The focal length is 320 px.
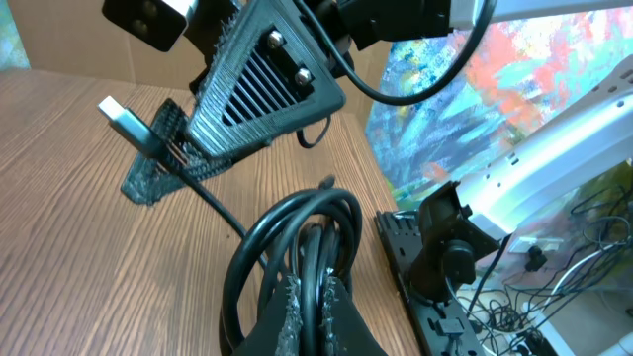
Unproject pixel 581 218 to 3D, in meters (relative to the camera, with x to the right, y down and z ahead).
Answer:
(1.073, 0.161, 1.295)

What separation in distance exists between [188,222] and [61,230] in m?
0.153

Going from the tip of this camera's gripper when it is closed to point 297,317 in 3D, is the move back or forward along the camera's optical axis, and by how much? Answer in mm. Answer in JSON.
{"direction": "back", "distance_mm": 21}

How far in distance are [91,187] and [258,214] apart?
9.92 inches

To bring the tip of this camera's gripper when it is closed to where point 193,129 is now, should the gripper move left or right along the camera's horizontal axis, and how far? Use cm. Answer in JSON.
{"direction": "left", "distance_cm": 4.5}

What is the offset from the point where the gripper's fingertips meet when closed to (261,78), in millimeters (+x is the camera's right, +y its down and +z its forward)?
(-24, -79, 50)

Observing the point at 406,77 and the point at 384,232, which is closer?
the point at 384,232

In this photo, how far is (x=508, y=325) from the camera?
1389mm

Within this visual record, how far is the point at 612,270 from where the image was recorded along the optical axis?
1138 mm

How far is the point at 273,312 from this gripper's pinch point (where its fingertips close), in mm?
28

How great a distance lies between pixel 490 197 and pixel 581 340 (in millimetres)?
1569

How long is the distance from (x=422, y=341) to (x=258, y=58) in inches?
14.62

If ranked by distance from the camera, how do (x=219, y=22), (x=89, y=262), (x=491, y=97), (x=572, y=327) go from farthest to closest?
(x=572, y=327) > (x=491, y=97) > (x=89, y=262) > (x=219, y=22)

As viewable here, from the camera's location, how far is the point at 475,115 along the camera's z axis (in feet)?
3.106

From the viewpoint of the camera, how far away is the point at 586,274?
114.4 centimetres

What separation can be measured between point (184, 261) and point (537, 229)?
143.3 cm

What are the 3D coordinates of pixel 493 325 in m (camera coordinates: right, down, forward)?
(0.759, 0.638, 1.378)

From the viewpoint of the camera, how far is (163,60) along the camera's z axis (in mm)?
737

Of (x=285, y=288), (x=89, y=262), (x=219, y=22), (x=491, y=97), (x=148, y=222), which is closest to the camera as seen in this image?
(x=285, y=288)

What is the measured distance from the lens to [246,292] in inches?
15.71

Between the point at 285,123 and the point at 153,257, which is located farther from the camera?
the point at 153,257

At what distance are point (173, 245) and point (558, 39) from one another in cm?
101.9

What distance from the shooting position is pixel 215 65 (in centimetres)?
13.1

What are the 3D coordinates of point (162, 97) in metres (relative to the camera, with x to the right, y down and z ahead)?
(-0.353, -0.185, 0.729)

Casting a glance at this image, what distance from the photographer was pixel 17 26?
669 mm

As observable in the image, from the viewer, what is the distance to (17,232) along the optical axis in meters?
0.396

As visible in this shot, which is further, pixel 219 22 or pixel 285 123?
pixel 219 22
